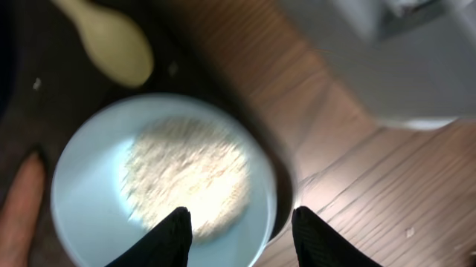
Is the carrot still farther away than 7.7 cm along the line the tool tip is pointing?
no
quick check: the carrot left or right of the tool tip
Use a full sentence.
For alignment with the carrot, the direction of travel is left.
